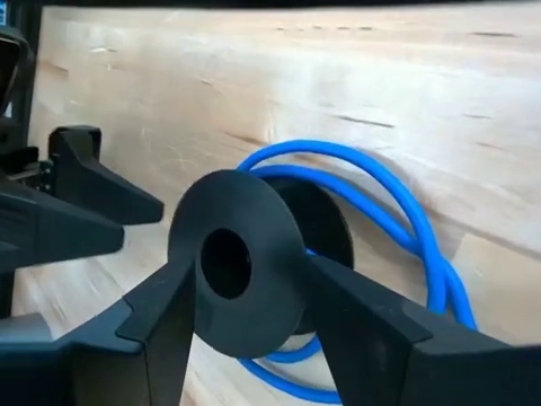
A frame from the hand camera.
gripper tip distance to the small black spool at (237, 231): 22mm
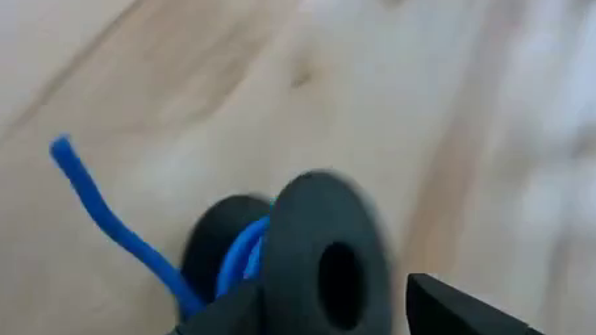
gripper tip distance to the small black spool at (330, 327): 9mm
